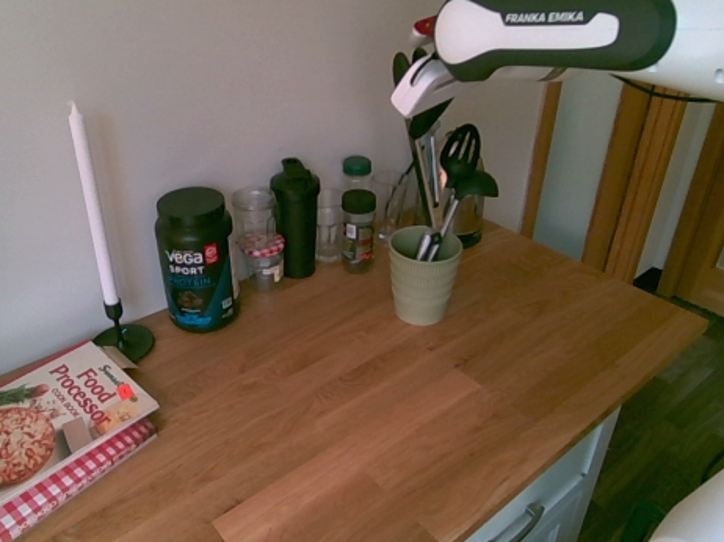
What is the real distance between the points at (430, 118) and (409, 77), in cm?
12.7
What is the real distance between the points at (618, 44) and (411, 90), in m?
0.313
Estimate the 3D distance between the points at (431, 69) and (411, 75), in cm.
2.6
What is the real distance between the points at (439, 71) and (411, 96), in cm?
4.5
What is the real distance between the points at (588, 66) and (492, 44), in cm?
10.4
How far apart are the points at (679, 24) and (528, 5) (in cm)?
13.1
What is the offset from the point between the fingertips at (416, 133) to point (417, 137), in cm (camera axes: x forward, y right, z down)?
-1.2, 0.0, 0.7
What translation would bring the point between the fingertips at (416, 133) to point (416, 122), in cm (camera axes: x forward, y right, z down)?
-2.7, -0.5, -1.1
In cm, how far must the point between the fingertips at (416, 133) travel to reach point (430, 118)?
5.5
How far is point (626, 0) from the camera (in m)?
0.494
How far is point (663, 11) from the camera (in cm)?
47.9
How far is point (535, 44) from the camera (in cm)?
56.6
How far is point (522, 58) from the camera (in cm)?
58.0
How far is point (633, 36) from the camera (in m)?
0.491
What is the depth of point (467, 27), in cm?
62.3
